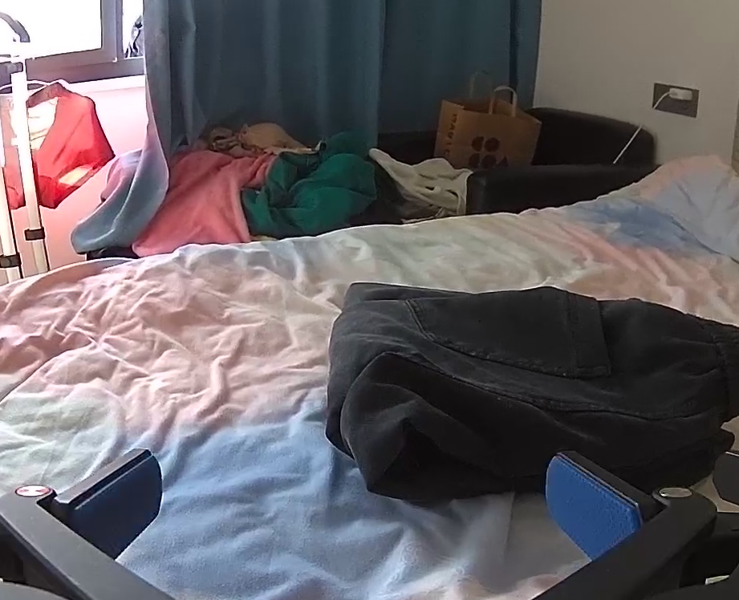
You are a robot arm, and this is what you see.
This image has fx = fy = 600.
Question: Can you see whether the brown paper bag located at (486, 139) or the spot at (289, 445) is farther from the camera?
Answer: The brown paper bag located at (486, 139).

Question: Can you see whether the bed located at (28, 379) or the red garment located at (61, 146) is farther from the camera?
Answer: The red garment.

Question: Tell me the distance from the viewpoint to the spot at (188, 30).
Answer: Approx. 147.9 cm.

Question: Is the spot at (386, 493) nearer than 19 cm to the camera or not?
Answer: No.

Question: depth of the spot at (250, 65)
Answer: Approx. 174.3 cm.

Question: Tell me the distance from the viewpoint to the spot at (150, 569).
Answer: Approx. 32.0 cm.

